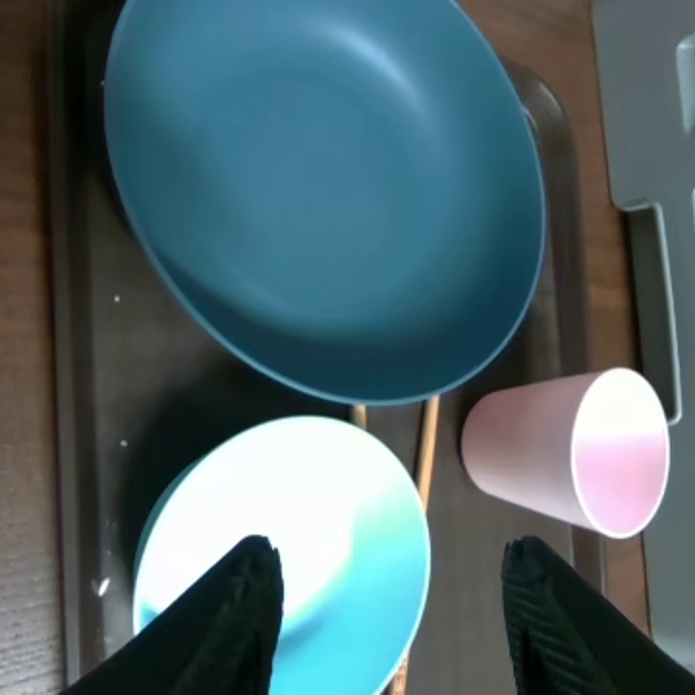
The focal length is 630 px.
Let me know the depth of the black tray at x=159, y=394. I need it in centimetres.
About 24.8 centimetres.
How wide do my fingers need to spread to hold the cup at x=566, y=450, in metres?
About 0.098 metres.
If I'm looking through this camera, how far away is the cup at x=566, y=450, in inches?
About 10.5 inches.
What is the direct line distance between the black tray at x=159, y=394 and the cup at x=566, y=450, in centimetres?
About 16.9 centimetres.
